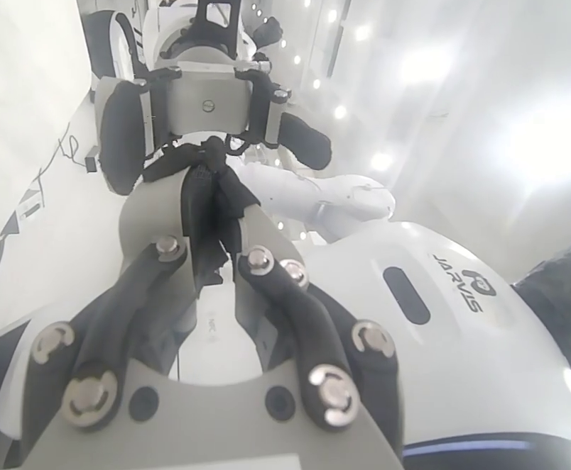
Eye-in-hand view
What's the range from the camera to the point at [334, 191]? In centimeters, please.
58.4
closest to cam between the point at [454, 188] and the point at [476, 388]?
point at [476, 388]
Now find how far the point at [4, 166] is from the point at [521, 125]. In centimeters, please.
433.0
